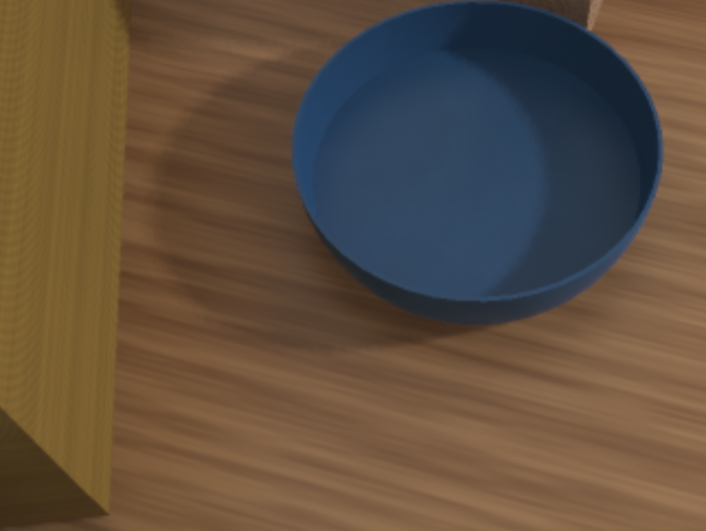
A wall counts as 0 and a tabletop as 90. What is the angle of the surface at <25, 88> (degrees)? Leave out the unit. 0
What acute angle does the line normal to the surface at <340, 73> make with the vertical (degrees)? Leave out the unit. 82
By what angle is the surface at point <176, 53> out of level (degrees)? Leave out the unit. 0
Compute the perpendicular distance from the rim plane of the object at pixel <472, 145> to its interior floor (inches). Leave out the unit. 0.7
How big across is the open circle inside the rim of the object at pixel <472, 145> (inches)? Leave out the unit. 4.1
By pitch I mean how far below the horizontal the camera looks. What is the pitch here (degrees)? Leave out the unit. 59
